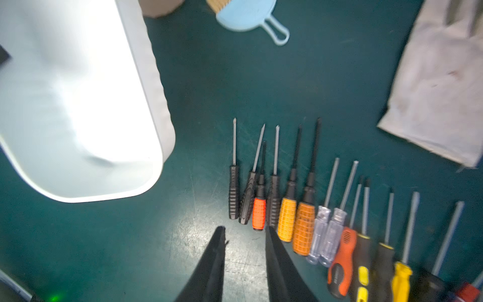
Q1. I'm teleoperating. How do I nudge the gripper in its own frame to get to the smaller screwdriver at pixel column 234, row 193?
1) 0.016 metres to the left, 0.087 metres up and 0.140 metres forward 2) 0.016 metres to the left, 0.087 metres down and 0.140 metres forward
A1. 2

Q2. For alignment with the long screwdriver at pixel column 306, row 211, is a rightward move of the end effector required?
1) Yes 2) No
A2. 1

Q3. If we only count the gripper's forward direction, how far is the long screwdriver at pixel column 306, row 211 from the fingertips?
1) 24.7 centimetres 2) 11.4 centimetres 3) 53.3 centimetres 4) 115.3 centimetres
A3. 2

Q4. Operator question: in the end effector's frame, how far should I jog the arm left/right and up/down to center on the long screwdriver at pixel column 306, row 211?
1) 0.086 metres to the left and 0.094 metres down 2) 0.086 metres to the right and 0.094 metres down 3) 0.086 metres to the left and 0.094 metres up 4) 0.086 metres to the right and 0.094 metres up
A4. 2

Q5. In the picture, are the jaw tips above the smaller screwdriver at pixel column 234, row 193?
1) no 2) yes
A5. 1

